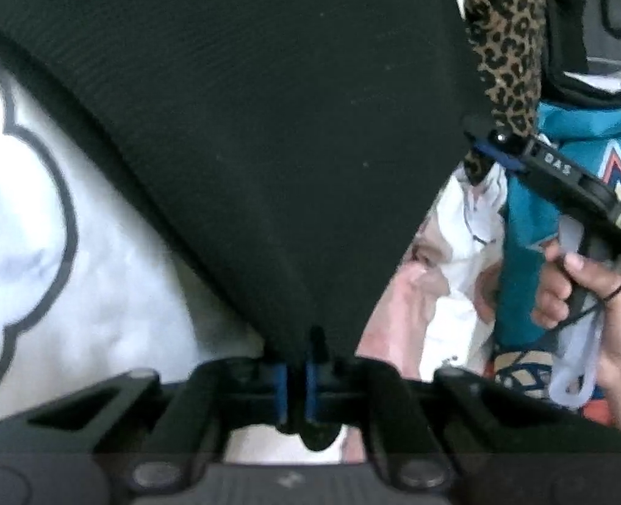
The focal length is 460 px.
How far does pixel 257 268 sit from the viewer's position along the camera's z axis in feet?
0.443

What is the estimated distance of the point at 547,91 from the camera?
0.485m

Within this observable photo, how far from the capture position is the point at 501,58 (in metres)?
0.336

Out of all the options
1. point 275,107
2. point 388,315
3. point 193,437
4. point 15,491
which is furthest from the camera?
point 388,315

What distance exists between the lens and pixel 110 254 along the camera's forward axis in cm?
11.3

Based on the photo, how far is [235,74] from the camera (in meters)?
0.135

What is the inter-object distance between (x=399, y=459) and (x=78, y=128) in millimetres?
98

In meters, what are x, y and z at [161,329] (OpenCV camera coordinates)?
(-0.045, 0.023, 0.130)

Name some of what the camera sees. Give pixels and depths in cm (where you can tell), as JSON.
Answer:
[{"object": "teal jersey", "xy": [594, 164]}, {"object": "black knit garment", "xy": [234, 79], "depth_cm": 13.4}]

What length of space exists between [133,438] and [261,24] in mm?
132

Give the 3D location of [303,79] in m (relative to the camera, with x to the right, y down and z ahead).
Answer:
(-0.002, -0.064, 0.161)

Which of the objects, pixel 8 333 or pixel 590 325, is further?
pixel 590 325

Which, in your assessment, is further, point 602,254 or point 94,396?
point 602,254

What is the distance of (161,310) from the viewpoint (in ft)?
0.426

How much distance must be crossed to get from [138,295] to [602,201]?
323mm

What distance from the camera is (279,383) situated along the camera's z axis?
10.6 cm

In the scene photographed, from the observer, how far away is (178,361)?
0.137m

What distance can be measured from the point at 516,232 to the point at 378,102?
13.34 inches
